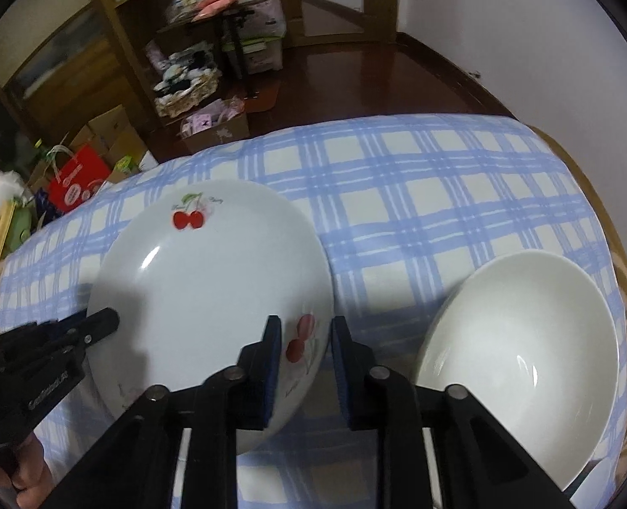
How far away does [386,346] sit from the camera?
0.457 ft

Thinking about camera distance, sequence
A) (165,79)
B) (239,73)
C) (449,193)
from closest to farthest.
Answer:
1. (449,193)
2. (165,79)
3. (239,73)

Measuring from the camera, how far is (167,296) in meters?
0.17

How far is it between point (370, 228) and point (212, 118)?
0.89 meters

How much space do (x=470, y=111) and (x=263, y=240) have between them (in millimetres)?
1345

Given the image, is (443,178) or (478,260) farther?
(443,178)

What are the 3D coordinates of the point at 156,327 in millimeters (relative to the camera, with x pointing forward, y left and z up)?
(158, 113, -53)

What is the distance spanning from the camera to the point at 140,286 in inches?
6.69

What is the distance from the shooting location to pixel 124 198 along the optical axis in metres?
0.20

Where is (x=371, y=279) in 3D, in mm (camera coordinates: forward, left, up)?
(155, -35, -15)

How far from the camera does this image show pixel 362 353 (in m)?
0.09

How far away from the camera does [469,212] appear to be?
165mm

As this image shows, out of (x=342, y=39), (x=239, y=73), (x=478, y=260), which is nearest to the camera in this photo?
(x=478, y=260)

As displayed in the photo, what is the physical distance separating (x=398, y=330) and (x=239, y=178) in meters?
0.16

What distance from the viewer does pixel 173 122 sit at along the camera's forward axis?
0.82m

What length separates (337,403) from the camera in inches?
5.05

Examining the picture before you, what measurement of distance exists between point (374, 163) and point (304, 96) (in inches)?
40.40

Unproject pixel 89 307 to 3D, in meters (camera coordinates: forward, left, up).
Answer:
(0.139, 0.170, -0.040)

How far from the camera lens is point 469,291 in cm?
9.4

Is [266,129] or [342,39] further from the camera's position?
[342,39]

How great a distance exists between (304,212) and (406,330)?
101 millimetres

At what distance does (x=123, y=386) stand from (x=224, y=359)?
0.281 feet

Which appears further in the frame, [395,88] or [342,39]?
[342,39]
